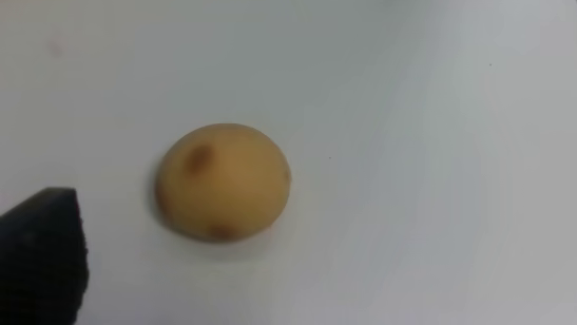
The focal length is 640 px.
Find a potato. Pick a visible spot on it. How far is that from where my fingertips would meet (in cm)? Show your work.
Where the fingertips would meet: at (353, 232), depth ~ 12.0 cm
Potato: at (223, 182), depth ~ 34.2 cm
Forward = object depth - fingertip depth = 34.2 - 12.0 = 22.2 cm
Right of the fingertips ~ -6.5 cm
Down from the fingertips ~ 2.8 cm
Total distance = sqrt(forward**2 + right**2 + down**2) = sqrt(22.2**2 + (-6.5)**2 + 2.8**2) = 23.3 cm
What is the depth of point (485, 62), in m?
0.469
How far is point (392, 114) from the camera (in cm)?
43.4
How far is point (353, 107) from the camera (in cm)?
43.5
